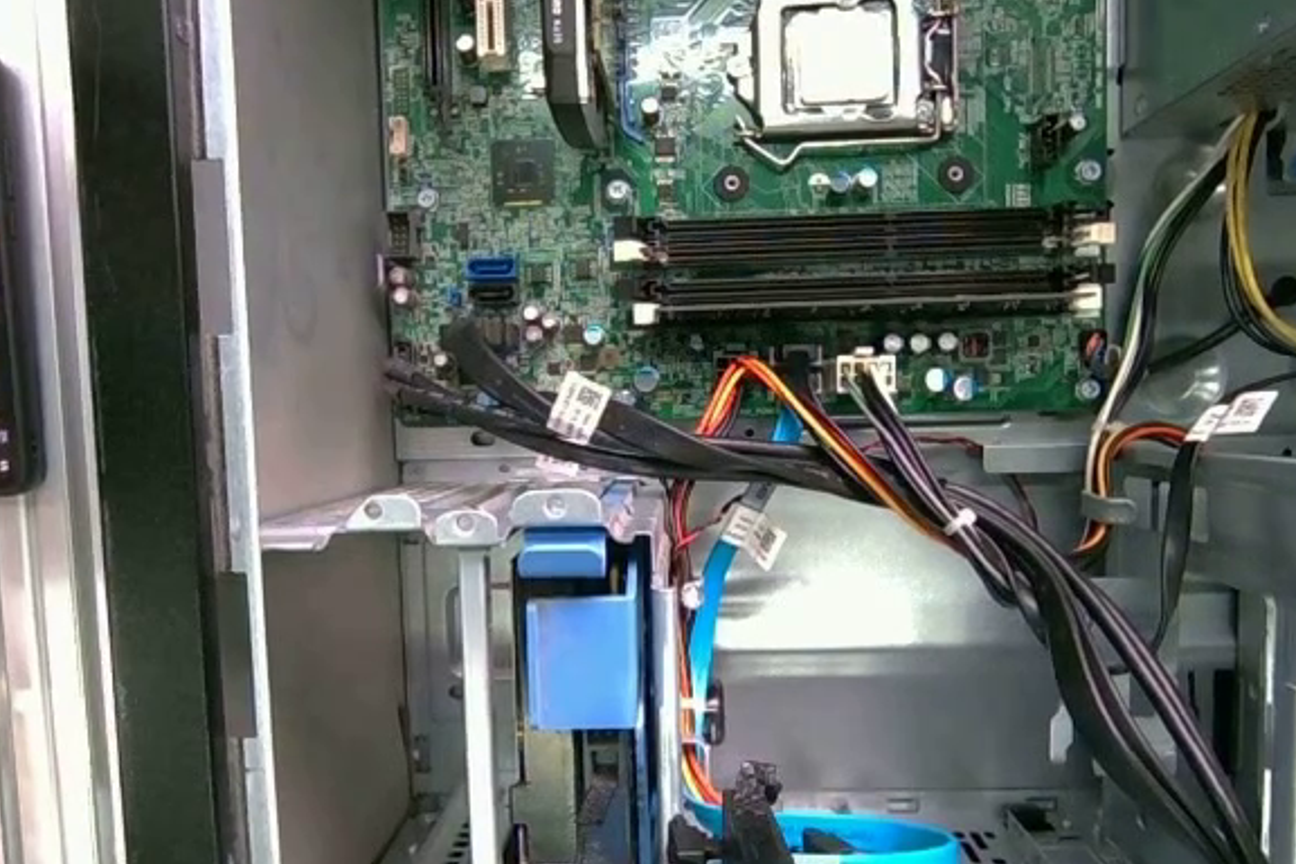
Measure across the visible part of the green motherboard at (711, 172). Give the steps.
Actual size ≈ 24.3 cm
Edge pixels: (388, 172), (1105, 172)
Size in pixels = 1105 - 388 = 717 px
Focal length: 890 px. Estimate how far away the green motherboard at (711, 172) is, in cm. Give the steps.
Distance from the camera = focal length * actual size / size in pixels = 890 * 24.3 / 717 = 30.2 cm
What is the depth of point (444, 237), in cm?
31.0
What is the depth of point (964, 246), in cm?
29.3
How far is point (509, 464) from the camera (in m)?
0.327
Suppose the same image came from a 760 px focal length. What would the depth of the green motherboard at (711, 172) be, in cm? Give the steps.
Distance from the camera = focal length * actual size / size in pixels = 760 * 24.3 / 717 = 25.8 cm
